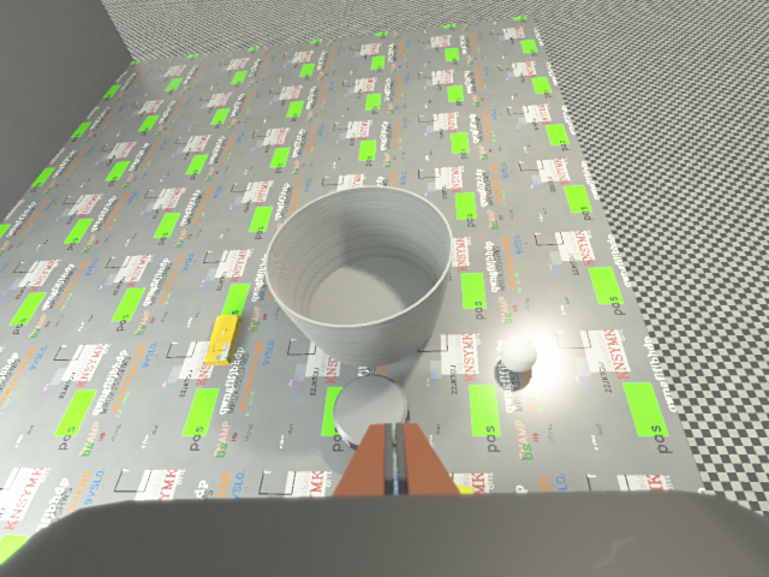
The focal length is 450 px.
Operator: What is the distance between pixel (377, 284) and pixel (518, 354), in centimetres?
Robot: 23 cm
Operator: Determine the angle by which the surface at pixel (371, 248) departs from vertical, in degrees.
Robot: 12 deg
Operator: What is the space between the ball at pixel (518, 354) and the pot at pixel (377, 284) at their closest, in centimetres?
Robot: 8 cm
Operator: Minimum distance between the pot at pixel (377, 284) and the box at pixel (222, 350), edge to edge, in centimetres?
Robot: 9 cm
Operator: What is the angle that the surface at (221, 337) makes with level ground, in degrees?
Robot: 0 deg
